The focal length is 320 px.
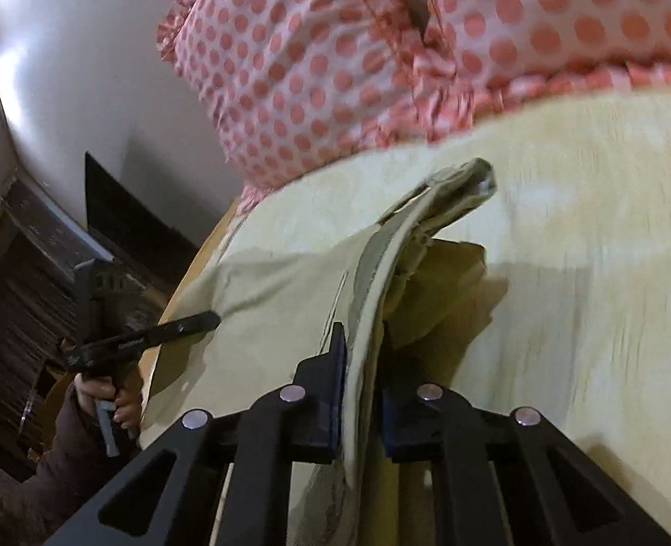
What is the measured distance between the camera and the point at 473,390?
123 mm

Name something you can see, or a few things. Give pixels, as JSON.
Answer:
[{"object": "ribbed waistband", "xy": [369, 266]}]

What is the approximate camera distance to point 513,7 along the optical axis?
161 mm

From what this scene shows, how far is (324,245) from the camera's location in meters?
0.299

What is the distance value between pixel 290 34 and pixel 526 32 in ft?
0.907

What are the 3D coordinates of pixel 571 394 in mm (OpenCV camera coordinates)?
(88, 48, 91)

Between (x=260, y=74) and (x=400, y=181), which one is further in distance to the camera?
(x=260, y=74)

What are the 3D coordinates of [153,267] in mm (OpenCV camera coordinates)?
(-727, -11, 1123)

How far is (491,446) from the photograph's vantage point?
6.4cm

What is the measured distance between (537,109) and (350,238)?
0.190 meters

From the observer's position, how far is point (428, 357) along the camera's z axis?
14.9 cm

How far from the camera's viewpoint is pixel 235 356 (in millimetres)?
243

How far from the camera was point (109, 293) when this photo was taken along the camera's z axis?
10.49 inches

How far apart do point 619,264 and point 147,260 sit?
131.4cm

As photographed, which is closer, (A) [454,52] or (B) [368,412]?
(B) [368,412]

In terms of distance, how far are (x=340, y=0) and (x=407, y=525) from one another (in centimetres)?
45.1

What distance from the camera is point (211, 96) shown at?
0.462 m

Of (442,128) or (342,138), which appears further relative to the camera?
(342,138)
